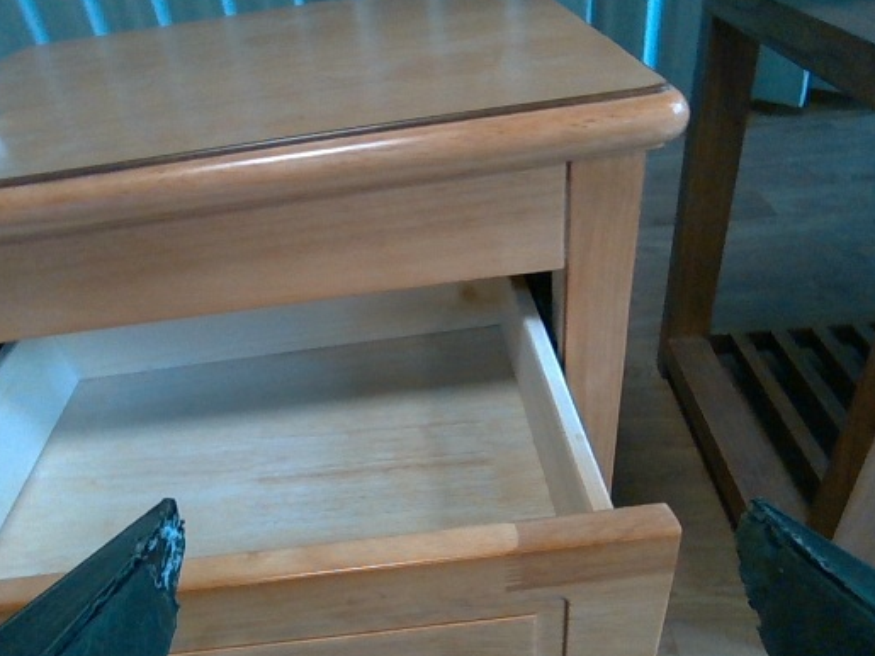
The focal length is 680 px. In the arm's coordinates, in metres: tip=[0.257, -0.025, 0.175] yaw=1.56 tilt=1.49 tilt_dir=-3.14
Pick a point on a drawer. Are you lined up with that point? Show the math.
Drawer: pixel (270, 456)
Spot straight below the gripper: below the image
Error right in the image ≈ -0.119 m
Error up in the image ≈ 0.252 m
Image right, in the arm's axes = (cos(yaw), sin(yaw)) = (cos(1.56), sin(1.56)) = (0.011, 1.000)
Image up, in the arm's axes = (-sin(yaw), cos(yaw)) = (-1.000, 0.011)
Move = error right · image right + error up · image up = -0.119 · (0.011, 1.000) + 0.252 · (-1.000, 0.011) = (-0.253, -0.116) m
New position = tip + move = (0.257, -0.025) + (-0.253, -0.116) = (0.004, -0.141) m
Distance to move = √((-0.253)² + (-0.116)²) = 0.278 m
Lined up (within 0.02 m)? 0.278 ≥ 0.02, so no
